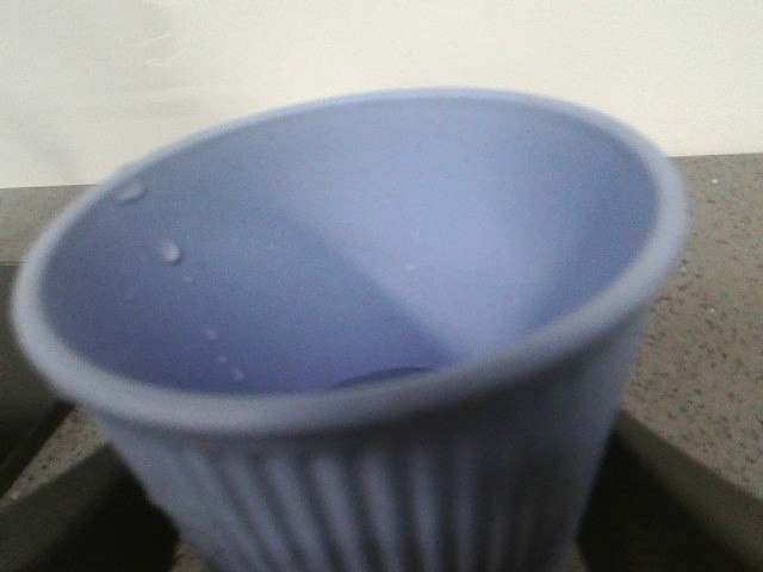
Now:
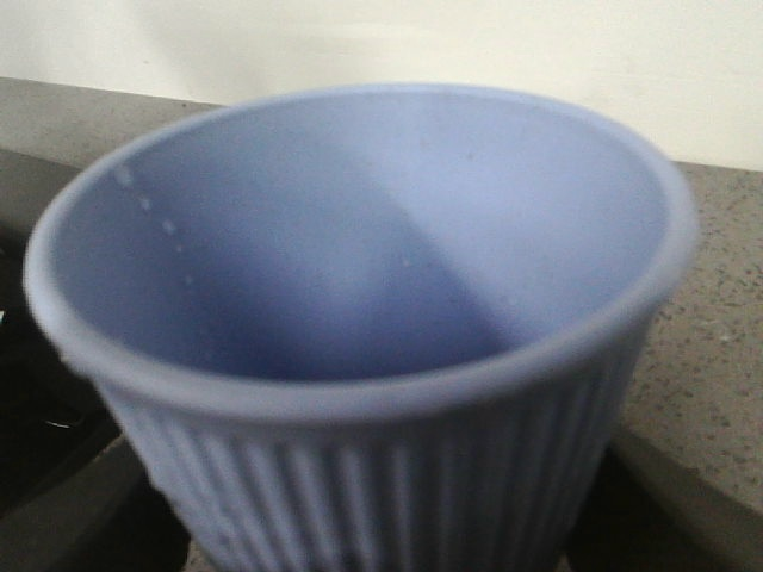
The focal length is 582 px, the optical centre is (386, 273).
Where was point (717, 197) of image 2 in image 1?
hidden
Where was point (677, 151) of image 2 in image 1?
hidden
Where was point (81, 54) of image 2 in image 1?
out of view
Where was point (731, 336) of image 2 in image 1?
hidden
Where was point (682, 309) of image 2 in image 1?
hidden
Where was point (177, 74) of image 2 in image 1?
out of view
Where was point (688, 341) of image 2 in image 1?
hidden
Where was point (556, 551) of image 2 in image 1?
on the gripper
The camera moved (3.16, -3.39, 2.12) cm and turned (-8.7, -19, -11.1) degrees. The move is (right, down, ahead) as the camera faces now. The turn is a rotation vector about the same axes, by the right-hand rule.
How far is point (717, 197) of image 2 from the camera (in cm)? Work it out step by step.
In image 1: hidden, so can't triangulate
Estimated depth ≈ 24.4 cm
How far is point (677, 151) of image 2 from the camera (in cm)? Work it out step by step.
In image 1: hidden, so can't triangulate
Estimated depth ≈ 27.0 cm
